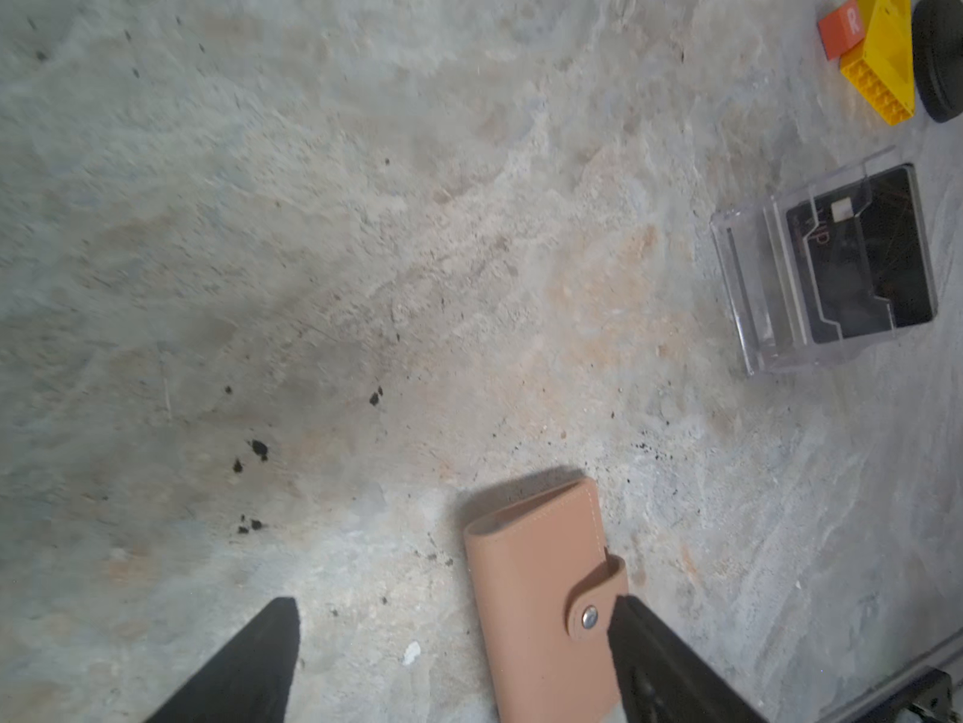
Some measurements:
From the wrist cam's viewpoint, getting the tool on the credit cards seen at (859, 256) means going up.
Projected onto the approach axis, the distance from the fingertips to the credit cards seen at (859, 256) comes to 189 millimetres.
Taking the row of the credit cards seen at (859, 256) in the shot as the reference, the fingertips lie below it.
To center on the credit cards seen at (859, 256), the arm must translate right.
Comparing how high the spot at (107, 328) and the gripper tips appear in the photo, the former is higher.
